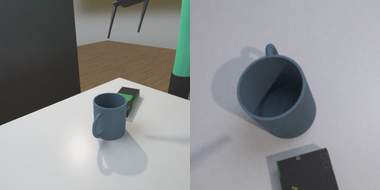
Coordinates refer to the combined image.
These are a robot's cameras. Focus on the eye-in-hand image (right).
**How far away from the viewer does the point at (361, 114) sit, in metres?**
0.371 metres

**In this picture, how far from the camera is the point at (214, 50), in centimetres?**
47.0 centimetres

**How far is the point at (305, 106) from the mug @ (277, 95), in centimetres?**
9.2 centimetres

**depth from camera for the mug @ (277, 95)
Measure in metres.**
0.407 metres

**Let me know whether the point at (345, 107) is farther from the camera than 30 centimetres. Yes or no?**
yes

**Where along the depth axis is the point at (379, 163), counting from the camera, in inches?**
13.5 inches

